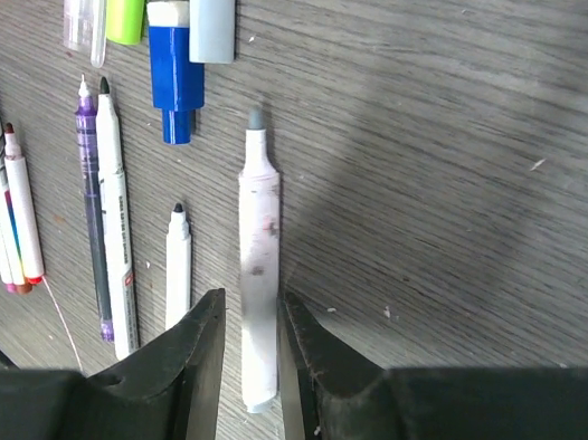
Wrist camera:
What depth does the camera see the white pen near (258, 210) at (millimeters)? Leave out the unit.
134
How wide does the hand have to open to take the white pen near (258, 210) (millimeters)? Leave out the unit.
12
